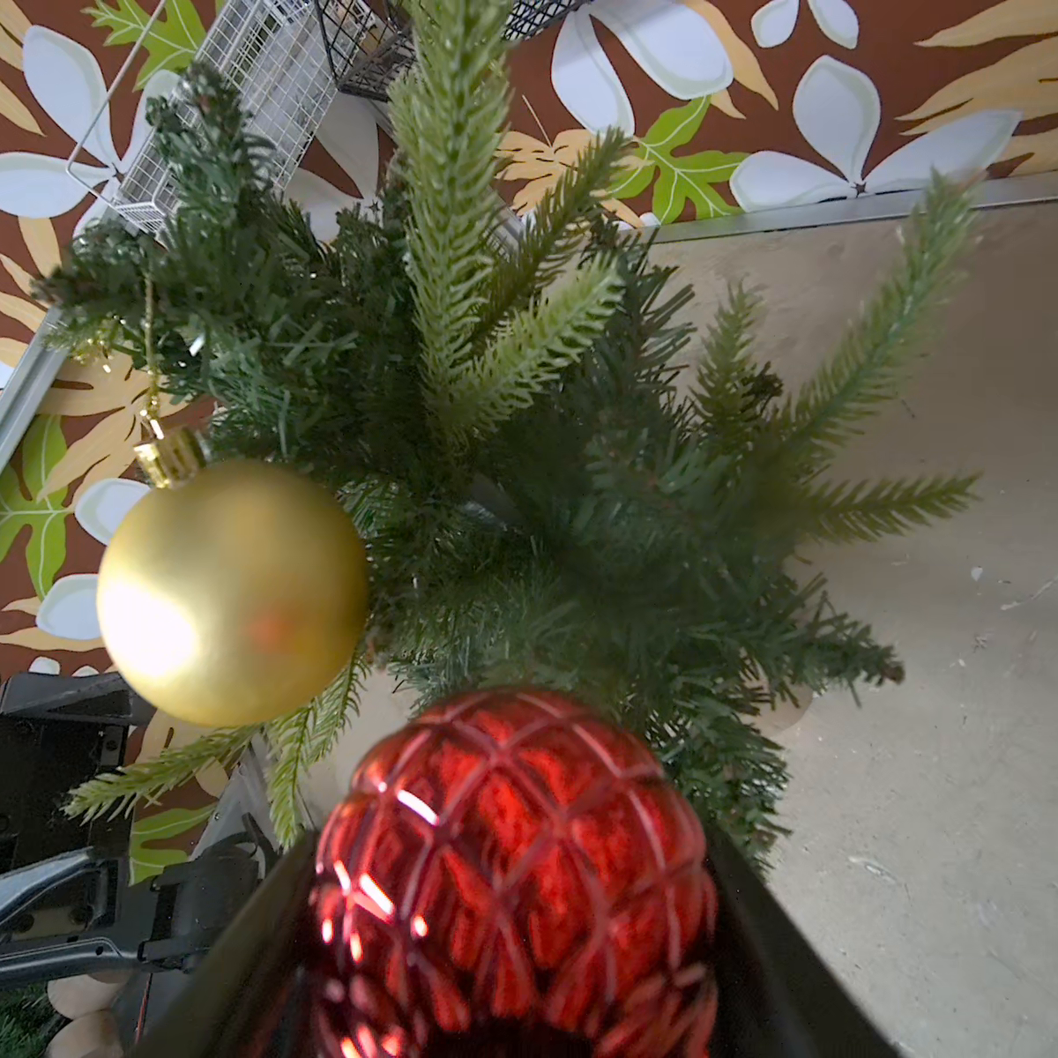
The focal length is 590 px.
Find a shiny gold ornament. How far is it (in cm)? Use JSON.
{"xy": [233, 563], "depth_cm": 12.2}
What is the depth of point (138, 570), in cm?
12.0
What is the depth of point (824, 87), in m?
0.437
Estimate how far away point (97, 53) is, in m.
0.568
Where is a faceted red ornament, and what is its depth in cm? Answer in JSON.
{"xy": [515, 901], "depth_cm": 6.6}
